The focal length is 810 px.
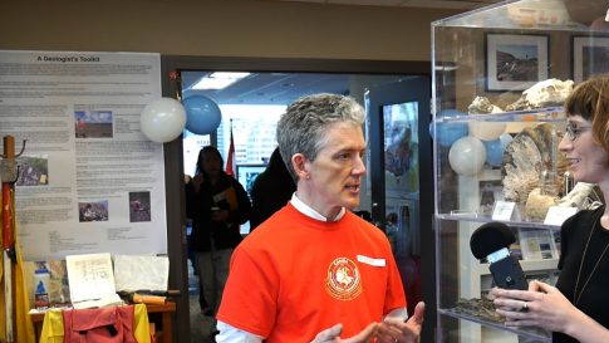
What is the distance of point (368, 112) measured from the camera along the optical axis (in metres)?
6.60

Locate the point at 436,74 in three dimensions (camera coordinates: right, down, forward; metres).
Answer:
(0.51, -0.37, 3.13)

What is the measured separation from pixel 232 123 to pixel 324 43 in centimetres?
783

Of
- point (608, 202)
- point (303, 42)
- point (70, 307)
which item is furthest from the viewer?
point (303, 42)

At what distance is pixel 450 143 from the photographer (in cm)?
307

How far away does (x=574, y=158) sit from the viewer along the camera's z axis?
5.22 feet

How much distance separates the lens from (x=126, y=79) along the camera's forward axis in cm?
491

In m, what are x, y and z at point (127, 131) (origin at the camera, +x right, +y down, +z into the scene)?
(-1.04, -0.24, 4.92)

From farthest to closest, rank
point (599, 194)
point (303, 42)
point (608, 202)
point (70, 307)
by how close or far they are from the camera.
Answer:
point (303, 42) > point (70, 307) > point (599, 194) > point (608, 202)

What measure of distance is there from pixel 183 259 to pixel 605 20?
3196mm

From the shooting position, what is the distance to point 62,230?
4.81 m

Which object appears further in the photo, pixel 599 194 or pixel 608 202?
pixel 599 194

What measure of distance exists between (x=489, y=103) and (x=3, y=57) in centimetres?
300

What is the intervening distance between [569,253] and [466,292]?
1.44 m

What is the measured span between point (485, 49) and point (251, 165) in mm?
9390

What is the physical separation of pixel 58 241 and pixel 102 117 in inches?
30.1

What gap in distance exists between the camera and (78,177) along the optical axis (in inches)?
191

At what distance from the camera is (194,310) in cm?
833

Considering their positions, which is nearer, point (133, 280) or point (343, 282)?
point (343, 282)

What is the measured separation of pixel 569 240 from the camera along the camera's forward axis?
66.5 inches

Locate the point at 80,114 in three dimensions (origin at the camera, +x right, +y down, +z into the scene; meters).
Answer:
(-1.30, -0.33, 4.87)

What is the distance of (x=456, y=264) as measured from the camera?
304 centimetres

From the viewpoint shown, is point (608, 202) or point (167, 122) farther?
point (167, 122)
